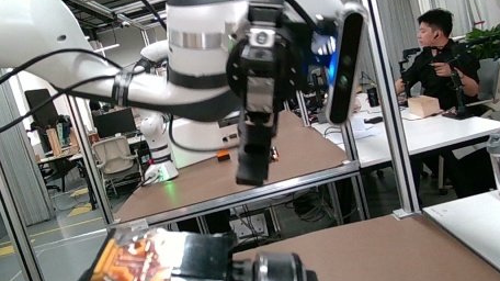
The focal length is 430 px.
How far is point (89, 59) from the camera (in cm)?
47.3
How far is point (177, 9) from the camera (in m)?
0.415
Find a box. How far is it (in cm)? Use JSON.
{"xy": [421, 105], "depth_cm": 250.7}
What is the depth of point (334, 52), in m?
0.359
